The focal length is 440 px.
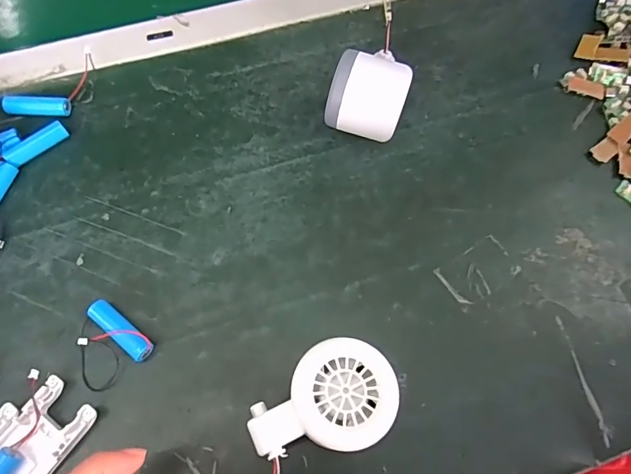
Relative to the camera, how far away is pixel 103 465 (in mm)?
204

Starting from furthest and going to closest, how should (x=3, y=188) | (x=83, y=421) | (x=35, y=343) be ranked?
(x=3, y=188) → (x=35, y=343) → (x=83, y=421)

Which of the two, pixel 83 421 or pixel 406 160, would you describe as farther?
pixel 406 160

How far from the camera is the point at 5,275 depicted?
30.2 cm

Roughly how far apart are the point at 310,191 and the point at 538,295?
0.598 feet

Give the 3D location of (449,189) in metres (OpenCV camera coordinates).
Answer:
(0.105, -0.037, 0.351)

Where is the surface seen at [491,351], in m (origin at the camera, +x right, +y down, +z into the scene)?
(0.119, 0.078, 0.305)

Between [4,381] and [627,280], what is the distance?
0.435 m

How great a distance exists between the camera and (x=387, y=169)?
35.6cm

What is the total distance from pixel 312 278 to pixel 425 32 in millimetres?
261

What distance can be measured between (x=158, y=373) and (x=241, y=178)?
15.5 centimetres

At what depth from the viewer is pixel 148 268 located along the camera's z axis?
0.313 m

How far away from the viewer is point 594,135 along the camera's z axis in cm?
37.6

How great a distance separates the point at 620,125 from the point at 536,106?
0.066 meters

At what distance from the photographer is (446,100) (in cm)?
38.5

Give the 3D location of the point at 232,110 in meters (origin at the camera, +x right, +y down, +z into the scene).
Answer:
(-0.070, -0.107, 0.369)

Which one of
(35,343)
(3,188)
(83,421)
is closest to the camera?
(83,421)

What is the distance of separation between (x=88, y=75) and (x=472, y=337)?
0.369 m

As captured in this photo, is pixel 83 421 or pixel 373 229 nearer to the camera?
pixel 83 421

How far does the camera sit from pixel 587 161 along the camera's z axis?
36.7 centimetres

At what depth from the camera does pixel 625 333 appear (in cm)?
31.1

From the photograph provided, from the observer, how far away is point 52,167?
0.337m
